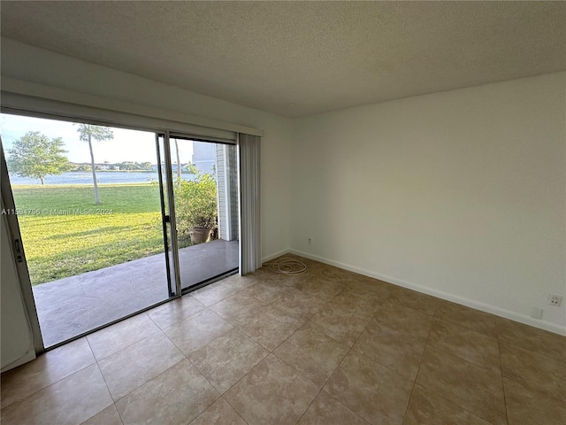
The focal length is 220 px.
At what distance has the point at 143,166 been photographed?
8.04ft

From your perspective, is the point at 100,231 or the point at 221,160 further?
the point at 221,160

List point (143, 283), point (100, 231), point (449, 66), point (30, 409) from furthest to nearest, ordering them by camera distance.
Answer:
point (143, 283) → point (100, 231) → point (449, 66) → point (30, 409)

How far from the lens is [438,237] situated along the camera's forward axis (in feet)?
9.08

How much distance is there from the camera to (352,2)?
4.07 feet

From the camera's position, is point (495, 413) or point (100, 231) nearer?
point (495, 413)

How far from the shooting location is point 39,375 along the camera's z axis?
1.71 m

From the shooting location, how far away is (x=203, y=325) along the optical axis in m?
2.29

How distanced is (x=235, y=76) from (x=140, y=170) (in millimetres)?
1431

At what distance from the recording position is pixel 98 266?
2.70m

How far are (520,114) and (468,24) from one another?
1.42 m

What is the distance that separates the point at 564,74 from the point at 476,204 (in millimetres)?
1293

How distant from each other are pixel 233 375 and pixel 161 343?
81 centimetres

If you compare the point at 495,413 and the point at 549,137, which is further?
the point at 549,137

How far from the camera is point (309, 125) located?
12.3ft

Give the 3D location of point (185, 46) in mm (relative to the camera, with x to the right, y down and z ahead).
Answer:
(-741, -1258, 1687)

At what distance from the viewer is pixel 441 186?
2680mm

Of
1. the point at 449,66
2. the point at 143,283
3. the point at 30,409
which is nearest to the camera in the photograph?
the point at 30,409

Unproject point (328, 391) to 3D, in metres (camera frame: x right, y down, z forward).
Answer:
(0.33, 1.29, 1.60)

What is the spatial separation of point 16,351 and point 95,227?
3.68 ft

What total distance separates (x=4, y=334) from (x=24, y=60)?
6.90ft

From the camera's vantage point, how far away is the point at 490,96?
229 cm

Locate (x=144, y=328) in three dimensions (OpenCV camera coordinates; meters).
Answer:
(-1.40, 1.17, 2.25)
